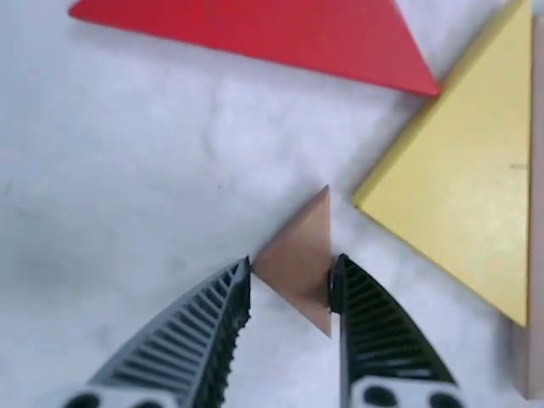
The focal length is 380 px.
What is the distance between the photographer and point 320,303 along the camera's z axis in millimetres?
121

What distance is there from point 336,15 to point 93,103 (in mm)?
70

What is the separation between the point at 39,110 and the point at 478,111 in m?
0.121

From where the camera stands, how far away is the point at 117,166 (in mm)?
114

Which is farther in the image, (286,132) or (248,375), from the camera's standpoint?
(248,375)

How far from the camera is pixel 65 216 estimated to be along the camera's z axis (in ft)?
0.388

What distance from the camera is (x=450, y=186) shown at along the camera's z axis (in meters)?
0.108

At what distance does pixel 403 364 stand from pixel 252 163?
6.6 cm

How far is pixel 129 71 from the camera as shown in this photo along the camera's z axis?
0.107m

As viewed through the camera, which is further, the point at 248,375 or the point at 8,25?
the point at 248,375

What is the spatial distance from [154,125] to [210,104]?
17 mm

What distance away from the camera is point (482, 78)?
100 millimetres

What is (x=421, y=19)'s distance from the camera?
104 millimetres

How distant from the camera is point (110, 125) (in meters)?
0.111

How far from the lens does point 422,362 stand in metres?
0.085

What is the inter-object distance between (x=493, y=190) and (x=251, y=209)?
2.76 inches

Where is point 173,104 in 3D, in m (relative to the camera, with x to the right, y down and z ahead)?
(-0.028, -0.029, 0.109)

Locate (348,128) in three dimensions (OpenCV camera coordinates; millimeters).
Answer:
(22, -22, 112)

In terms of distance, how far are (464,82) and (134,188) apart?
0.097 meters

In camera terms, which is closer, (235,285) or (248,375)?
(235,285)

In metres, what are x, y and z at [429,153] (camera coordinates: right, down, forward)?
(0.043, -0.014, 0.105)
